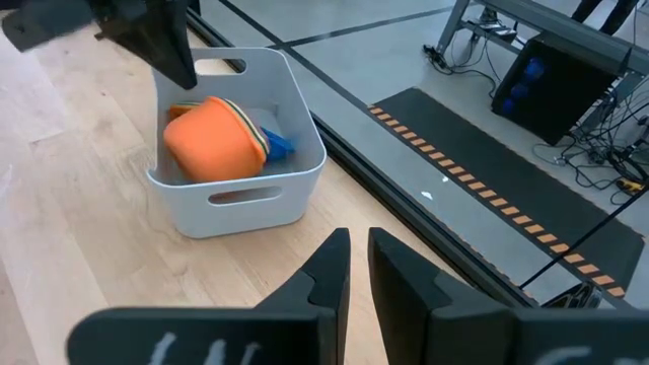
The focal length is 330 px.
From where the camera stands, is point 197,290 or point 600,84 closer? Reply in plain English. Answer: Point 197,290, by the look of it.
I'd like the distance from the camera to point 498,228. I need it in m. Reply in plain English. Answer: About 1.44 m from the camera.
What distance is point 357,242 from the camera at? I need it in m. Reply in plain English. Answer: Close to 0.32 m.
